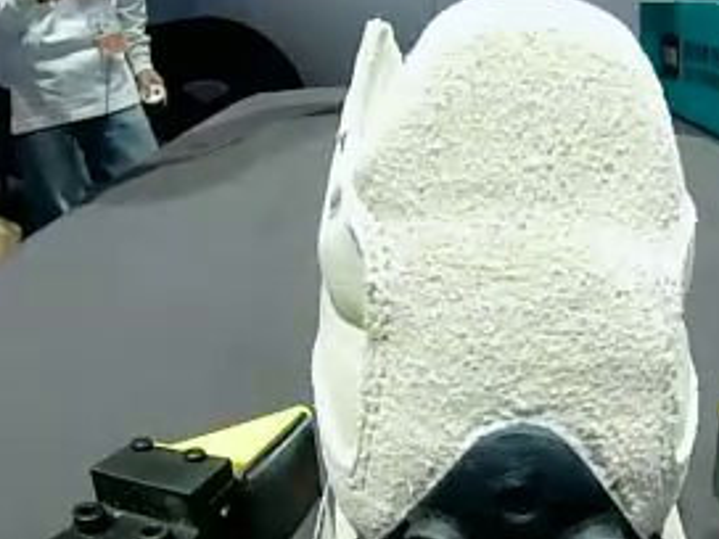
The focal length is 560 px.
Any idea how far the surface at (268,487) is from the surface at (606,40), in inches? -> about 4 inches
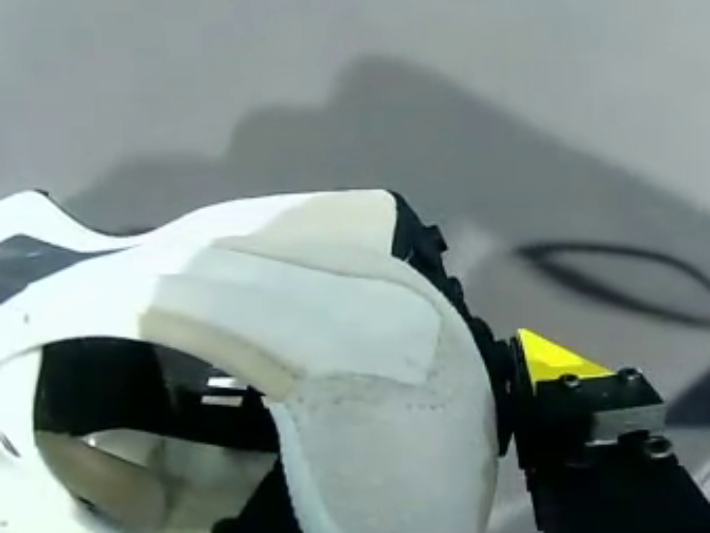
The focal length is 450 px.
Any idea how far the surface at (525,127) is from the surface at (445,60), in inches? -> about 3 inches
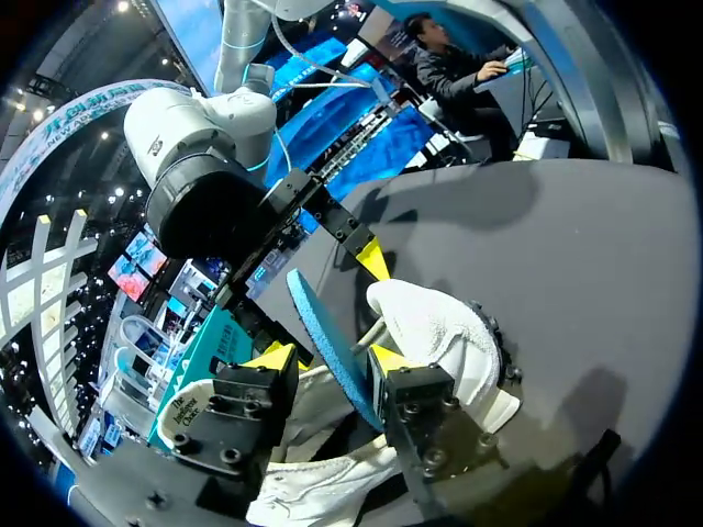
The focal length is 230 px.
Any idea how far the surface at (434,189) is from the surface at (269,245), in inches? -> about 13 inches
